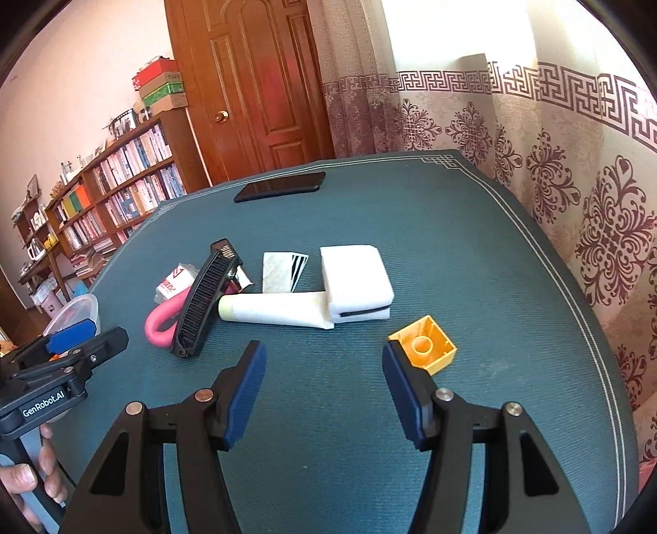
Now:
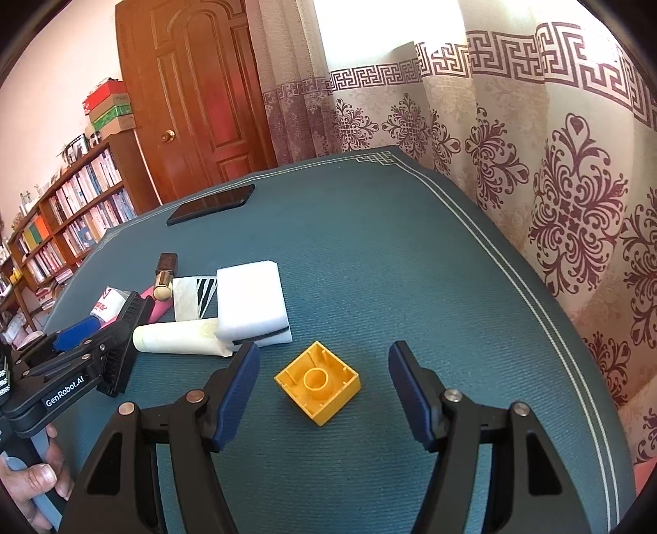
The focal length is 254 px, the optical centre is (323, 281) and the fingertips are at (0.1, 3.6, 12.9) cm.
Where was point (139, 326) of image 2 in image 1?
[225, 295]
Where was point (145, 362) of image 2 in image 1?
[227, 330]
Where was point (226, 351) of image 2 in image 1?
[327, 323]
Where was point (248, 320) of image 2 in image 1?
[356, 295]
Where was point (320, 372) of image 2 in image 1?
[426, 340]
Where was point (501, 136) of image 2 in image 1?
[560, 161]
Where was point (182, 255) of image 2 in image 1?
[253, 233]
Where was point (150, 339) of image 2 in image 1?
[240, 308]
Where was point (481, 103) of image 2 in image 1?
[546, 128]
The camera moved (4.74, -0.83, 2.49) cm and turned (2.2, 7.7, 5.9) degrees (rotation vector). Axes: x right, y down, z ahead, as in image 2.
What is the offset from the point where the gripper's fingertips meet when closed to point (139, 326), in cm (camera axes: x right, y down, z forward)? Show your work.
In image 1: (225, 295)
Lens distortion: too large to triangulate
Estimated depth: about 17.7 cm
Right of the camera: about -16.2 cm
Down from the camera: about 4.0 cm
From the fingertips = (right, down, depth) - fingertips = (-16.2, 4.0, 17.7) - (0.1, 3.6, 12.9) = (-16.3, 0.4, 4.8) cm
Would the fingertips close on that exact spot? no
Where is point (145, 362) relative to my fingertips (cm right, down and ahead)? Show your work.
In image 1: (227, 330)
Lens distortion: too large to triangulate
Estimated depth: about 17.2 cm
Right of the camera: about -15.6 cm
Down from the camera: about 7.1 cm
From the fingertips = (right, down, depth) - fingertips = (-15.6, 7.1, 17.2) - (0.1, 3.6, 12.9) = (-15.7, 3.5, 4.3) cm
Would the fingertips close on that exact spot? no
